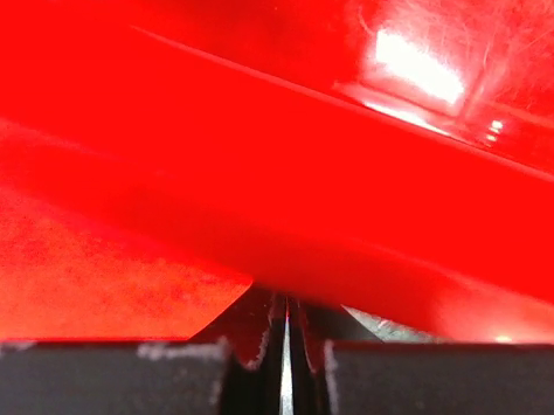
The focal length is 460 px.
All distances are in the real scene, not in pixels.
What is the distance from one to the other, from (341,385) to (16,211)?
154 mm

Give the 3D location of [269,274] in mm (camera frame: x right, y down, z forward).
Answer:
(-2, 14, 96)

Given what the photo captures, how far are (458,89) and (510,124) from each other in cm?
2.0

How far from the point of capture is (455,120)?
0.444 ft

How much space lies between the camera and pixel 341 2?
4.94 inches

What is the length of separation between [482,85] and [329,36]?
47 mm

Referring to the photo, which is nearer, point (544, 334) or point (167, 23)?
point (544, 334)

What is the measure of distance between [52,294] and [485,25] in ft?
0.551

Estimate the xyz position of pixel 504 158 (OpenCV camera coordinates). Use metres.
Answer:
(0.070, -0.015, 0.139)

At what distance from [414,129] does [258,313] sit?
0.250 ft

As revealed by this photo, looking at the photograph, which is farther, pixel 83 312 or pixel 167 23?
pixel 83 312

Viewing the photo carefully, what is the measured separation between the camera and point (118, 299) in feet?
0.546

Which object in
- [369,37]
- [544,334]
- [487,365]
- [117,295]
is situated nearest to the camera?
[487,365]

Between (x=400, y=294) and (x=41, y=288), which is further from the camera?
(x=41, y=288)

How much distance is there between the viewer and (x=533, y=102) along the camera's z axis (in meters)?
0.131

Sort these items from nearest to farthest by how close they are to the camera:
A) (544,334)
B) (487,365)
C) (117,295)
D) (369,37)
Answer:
1. (487,365)
2. (544,334)
3. (369,37)
4. (117,295)

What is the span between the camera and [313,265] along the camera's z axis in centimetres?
9.4

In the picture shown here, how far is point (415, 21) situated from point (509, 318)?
0.082m

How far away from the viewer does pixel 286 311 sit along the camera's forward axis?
0.104m

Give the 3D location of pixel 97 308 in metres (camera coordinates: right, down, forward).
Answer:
(-0.065, 0.037, 0.169)

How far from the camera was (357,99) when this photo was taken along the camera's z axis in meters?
0.135

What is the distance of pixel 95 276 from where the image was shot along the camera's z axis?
163mm

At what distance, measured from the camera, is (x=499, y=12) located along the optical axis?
12.3cm
